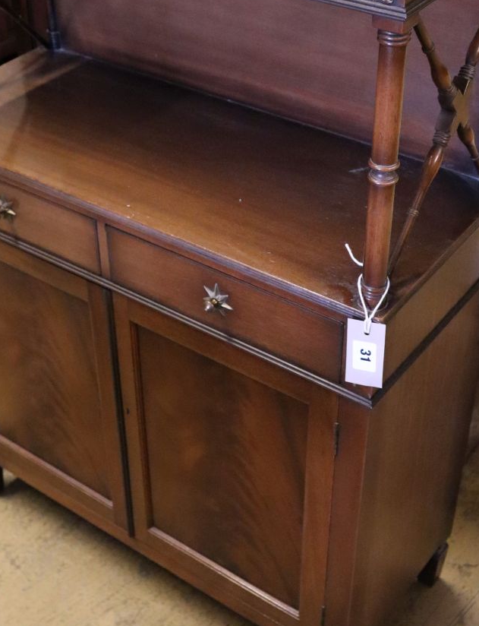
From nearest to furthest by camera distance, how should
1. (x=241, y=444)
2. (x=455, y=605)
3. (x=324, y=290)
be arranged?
(x=324, y=290), (x=241, y=444), (x=455, y=605)

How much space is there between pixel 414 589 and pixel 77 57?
4.14ft

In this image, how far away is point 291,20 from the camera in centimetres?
165

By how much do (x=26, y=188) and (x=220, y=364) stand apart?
1.43ft

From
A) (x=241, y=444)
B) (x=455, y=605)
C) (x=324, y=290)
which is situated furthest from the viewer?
(x=455, y=605)

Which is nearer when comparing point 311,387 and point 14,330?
point 311,387

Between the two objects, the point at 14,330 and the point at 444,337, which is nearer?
the point at 444,337

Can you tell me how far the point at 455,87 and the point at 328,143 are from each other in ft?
1.27

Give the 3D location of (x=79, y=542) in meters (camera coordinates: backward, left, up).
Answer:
(-2.18, 0.34, -0.49)

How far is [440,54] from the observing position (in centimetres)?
155

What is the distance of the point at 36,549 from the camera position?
216 centimetres

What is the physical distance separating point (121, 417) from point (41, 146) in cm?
50

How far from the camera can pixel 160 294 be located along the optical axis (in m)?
1.58

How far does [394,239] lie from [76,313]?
0.60 m

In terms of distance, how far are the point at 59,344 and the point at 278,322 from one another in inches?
21.7

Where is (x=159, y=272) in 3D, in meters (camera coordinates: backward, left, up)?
(-1.55, 0.12, 0.06)

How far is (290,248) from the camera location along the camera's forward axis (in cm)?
146

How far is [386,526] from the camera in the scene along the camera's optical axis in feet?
5.51

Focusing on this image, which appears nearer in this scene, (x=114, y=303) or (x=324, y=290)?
(x=324, y=290)

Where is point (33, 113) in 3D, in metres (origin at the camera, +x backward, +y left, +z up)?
(-1.81, 0.38, 0.36)

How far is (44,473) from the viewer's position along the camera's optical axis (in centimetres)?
208

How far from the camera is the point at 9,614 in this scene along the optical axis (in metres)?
2.03

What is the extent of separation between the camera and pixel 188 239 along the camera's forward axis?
1486 millimetres
